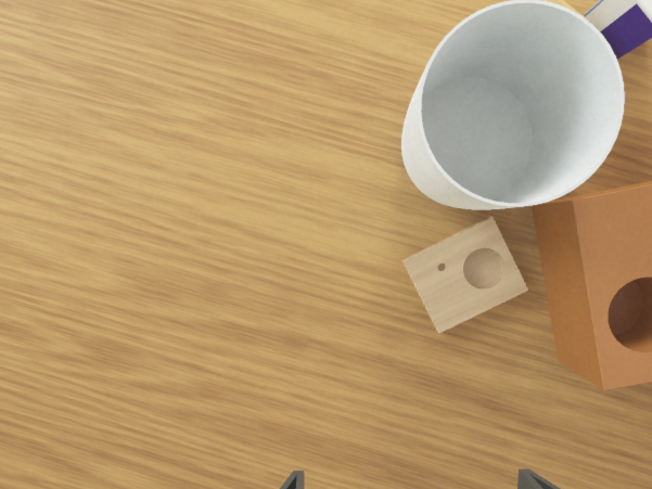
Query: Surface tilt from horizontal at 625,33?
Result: approximately 90 degrees
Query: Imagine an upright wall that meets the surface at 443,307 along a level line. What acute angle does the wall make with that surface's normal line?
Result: approximately 0 degrees
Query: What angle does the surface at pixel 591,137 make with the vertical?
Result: approximately 0 degrees
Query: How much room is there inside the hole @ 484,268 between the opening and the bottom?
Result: approximately 1 centimeter
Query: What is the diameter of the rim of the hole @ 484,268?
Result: approximately 3 centimeters
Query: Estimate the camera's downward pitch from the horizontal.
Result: approximately 87 degrees
